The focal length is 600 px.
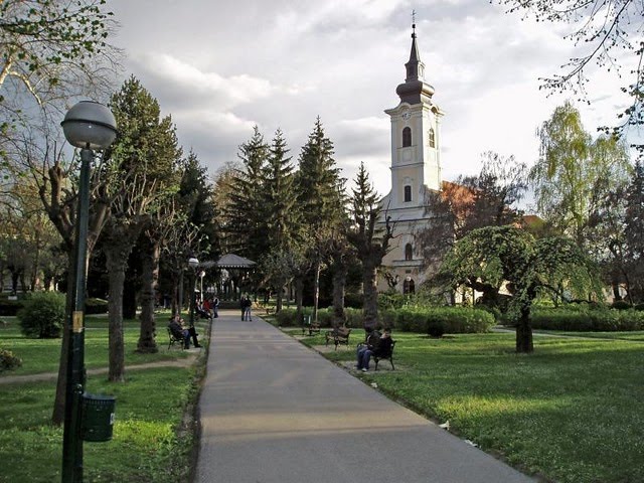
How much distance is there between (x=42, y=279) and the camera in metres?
67.6

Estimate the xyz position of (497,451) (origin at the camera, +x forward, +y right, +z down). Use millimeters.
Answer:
(7102, 2078, 2483)

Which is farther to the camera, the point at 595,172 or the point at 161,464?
the point at 595,172

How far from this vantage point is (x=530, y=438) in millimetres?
7426

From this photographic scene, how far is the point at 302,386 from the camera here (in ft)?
39.7

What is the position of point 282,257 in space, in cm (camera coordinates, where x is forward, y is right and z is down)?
(4162, -276, 108)

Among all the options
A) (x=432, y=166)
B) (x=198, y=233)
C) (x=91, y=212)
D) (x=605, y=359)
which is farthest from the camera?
(x=432, y=166)

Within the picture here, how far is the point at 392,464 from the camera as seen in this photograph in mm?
6500

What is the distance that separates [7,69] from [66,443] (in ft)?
37.2

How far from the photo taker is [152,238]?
20.2 metres

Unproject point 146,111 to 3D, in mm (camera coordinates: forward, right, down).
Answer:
(39156, -11456, -8502)

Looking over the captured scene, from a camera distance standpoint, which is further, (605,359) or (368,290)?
(368,290)

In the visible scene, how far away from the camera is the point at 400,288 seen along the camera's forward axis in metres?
65.8

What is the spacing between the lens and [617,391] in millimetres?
11148

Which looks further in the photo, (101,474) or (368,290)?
(368,290)

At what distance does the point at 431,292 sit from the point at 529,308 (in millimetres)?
4712

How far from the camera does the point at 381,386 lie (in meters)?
12.1

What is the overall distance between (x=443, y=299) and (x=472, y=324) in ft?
22.5

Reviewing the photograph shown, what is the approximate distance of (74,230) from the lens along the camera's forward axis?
28.8ft

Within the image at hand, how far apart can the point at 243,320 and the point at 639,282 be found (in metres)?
22.5

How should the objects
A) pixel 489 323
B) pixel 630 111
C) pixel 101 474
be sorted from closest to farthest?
pixel 101 474, pixel 630 111, pixel 489 323

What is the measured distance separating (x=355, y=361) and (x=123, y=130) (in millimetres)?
16119

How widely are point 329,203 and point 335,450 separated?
186 feet
